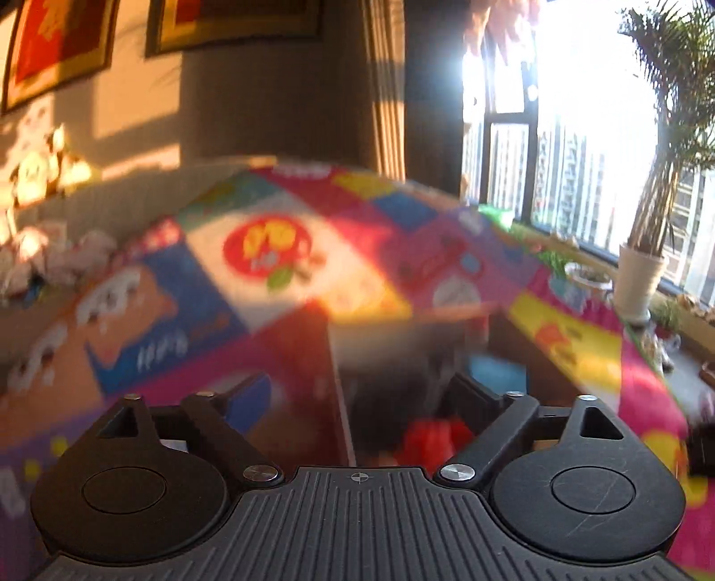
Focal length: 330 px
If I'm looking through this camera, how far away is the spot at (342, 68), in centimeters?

106.2 centimeters

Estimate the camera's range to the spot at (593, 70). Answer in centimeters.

161.2 centimeters

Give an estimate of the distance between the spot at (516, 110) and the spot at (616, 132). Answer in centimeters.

100.4 centimeters

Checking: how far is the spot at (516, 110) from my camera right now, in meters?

2.452 meters

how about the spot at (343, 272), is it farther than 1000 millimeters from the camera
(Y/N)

N

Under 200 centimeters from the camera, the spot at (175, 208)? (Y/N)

Y

